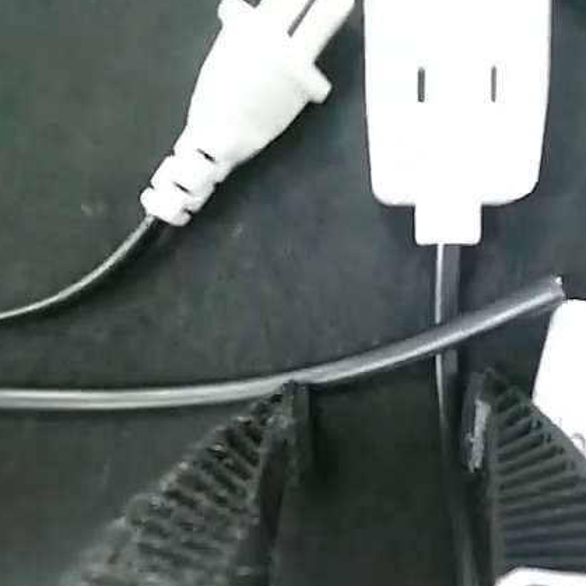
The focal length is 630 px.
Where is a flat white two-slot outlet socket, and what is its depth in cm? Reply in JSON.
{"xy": [456, 98], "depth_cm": 10.5}
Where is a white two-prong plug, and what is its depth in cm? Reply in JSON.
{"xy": [255, 88], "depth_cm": 10.9}
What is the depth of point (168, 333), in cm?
12.5
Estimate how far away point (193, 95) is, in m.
0.123
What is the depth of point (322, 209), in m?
0.123
